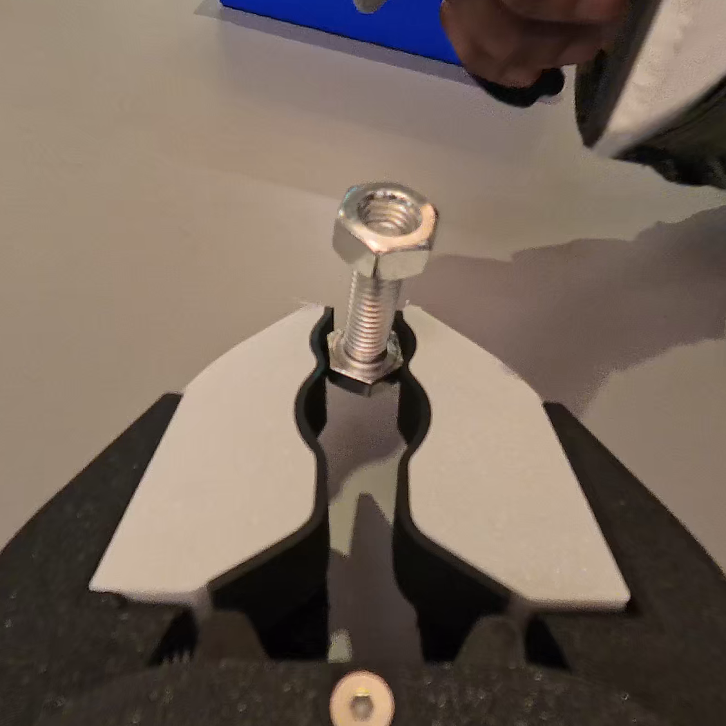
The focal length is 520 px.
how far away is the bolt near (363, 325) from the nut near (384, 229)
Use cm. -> 2.2 cm
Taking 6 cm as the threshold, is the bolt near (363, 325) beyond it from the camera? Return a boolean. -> true
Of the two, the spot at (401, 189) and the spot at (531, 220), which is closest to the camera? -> the spot at (401, 189)
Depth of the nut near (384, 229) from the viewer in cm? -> 9.0 cm
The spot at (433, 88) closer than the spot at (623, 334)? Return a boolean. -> false
